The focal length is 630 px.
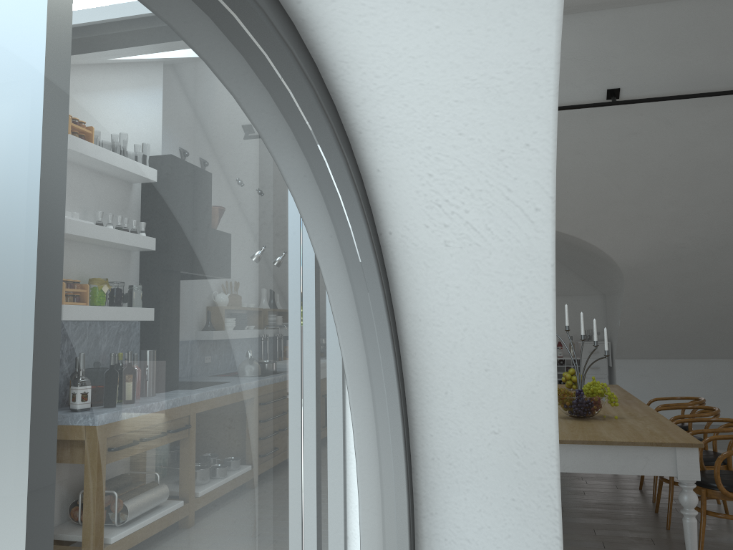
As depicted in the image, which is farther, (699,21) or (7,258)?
(7,258)

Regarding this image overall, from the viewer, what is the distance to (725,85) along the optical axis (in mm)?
5867

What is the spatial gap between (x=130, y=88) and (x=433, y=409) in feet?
114

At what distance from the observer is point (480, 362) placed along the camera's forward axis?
1.07m

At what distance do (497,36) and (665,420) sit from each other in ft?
13.9

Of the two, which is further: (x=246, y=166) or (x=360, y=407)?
(x=246, y=166)

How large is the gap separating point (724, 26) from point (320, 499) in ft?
39.1

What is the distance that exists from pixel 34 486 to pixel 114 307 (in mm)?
19088

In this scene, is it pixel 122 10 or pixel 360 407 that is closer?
pixel 360 407

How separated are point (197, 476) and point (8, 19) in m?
22.7

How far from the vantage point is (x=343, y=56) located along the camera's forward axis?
69 cm

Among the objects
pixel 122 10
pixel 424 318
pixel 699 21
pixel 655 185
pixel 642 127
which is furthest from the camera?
pixel 122 10

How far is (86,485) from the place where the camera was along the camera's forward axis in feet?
101

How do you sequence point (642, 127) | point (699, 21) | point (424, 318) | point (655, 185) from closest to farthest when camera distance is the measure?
1. point (424, 318)
2. point (699, 21)
3. point (642, 127)
4. point (655, 185)

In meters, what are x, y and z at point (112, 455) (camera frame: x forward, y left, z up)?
(31.41, 12.60, -9.85)

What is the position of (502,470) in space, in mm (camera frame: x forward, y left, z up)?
(1117, -239, -378)

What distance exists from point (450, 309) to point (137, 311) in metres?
34.5

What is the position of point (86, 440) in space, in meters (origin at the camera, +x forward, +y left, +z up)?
(31.53, 13.89, -9.18)

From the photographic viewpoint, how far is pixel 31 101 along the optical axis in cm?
1553

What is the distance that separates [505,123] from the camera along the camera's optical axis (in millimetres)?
765

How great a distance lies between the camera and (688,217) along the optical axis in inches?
279

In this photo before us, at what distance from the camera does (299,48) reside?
2.13 ft

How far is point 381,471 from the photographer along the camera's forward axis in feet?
40.0
